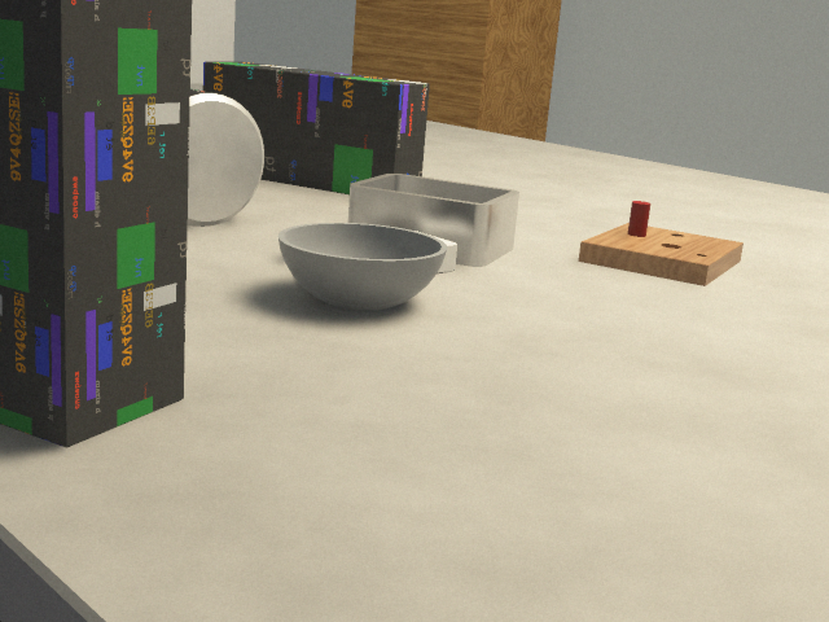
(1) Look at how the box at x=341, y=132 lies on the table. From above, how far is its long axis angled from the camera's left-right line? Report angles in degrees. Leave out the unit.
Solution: 27
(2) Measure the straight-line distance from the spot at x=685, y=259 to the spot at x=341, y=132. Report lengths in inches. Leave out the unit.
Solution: 12
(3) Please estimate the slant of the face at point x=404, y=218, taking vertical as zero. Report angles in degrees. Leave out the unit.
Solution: 0
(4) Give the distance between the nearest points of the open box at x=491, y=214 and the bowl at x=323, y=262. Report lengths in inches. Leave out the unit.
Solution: 3
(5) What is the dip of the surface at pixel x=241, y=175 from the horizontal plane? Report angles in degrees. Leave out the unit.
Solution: 90
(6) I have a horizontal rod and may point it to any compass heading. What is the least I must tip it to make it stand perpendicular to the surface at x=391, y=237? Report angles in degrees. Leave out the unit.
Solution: 15
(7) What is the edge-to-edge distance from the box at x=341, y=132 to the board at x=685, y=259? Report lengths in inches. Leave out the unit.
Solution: 7
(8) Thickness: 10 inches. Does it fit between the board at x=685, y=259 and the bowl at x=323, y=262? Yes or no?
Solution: no
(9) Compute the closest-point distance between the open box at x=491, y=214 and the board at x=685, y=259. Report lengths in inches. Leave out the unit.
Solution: 2
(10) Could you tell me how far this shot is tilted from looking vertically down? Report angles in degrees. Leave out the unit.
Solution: 74
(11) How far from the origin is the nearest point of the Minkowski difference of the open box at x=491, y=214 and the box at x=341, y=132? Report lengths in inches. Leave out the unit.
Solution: 4
